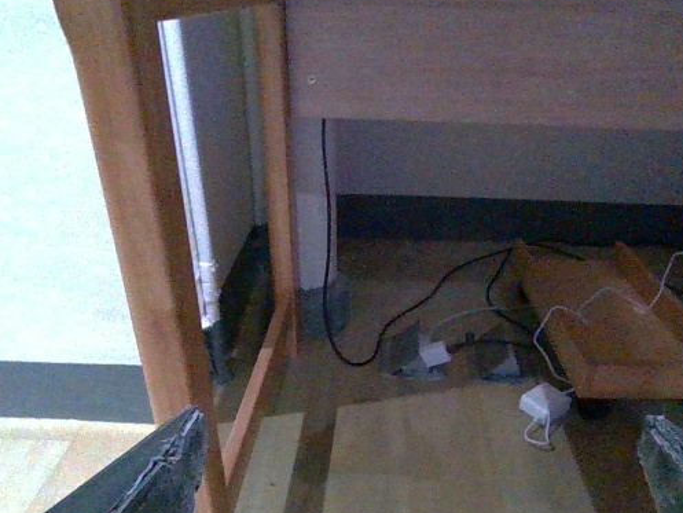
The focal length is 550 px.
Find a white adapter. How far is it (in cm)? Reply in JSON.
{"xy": [546, 402], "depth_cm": 87.6}
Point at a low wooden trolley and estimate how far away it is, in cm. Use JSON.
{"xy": [621, 330], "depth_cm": 91.6}
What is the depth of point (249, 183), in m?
0.907
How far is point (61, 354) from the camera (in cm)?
77.8
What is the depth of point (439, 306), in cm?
117.4
